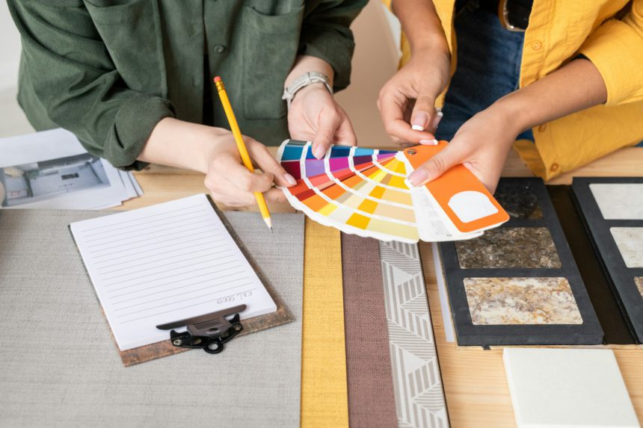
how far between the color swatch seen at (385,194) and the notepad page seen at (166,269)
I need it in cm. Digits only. 23.5
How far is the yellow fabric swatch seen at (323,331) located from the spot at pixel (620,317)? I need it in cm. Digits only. 29.6
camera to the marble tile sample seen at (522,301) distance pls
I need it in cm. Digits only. 83.6
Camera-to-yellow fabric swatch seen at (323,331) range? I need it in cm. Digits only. 81.7
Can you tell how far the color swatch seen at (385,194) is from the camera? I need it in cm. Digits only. 86.1
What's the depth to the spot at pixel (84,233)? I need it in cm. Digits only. 89.4
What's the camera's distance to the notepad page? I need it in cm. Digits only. 85.4
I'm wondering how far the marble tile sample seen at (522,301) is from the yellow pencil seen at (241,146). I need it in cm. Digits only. 32.5
